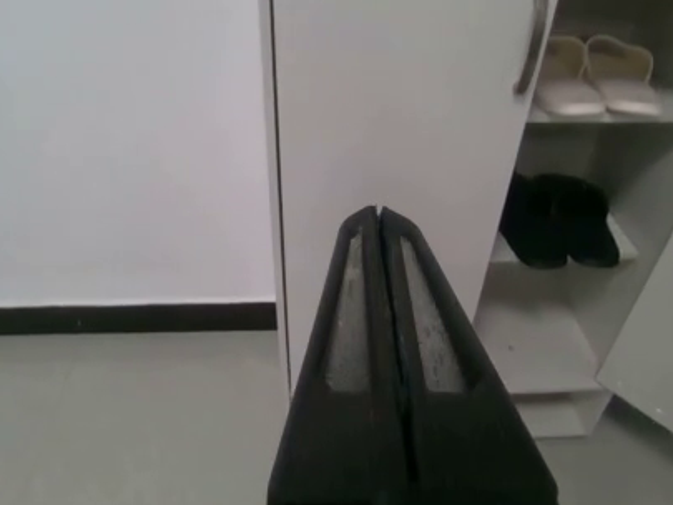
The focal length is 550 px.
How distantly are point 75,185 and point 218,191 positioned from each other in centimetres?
23.1

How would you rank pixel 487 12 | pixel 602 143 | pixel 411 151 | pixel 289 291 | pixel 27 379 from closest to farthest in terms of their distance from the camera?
1. pixel 487 12
2. pixel 411 151
3. pixel 289 291
4. pixel 602 143
5. pixel 27 379

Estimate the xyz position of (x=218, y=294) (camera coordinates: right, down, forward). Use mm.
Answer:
(-230, 82, 1061)

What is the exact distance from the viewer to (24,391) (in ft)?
3.275

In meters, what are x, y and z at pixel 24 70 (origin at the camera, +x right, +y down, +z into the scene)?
(-0.444, -0.259, 0.765)

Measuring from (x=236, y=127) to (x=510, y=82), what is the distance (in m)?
0.454

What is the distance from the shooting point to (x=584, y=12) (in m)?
0.778

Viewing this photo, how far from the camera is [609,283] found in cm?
85.9

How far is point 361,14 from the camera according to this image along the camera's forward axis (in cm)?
46.9

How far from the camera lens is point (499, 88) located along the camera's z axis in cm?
52.9

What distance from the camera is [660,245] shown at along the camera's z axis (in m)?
0.728

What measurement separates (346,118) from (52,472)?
2.565 ft

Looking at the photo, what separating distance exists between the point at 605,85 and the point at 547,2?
9.77 inches

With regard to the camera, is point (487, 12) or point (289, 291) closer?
point (487, 12)

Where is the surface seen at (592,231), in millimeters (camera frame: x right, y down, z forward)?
(373, -30, 794)

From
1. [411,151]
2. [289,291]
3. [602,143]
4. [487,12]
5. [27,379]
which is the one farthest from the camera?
[27,379]

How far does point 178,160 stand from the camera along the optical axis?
872 millimetres

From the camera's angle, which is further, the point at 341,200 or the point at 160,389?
the point at 160,389

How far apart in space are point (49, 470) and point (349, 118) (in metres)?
0.787

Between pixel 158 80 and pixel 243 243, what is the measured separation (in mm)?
320

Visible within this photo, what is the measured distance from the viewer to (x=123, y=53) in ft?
2.495

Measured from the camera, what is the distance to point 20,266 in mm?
986

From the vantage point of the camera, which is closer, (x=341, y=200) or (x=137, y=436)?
(x=341, y=200)
